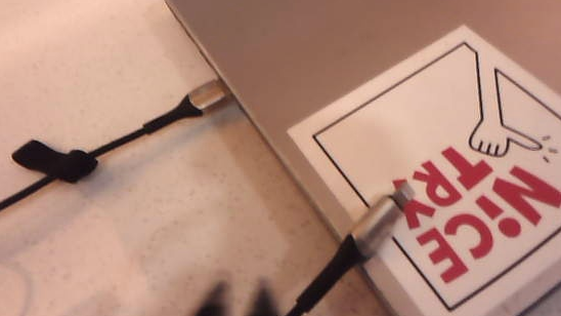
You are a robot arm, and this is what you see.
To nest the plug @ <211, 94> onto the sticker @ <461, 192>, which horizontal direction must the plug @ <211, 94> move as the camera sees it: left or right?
right
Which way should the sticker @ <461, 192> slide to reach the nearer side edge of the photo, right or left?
right
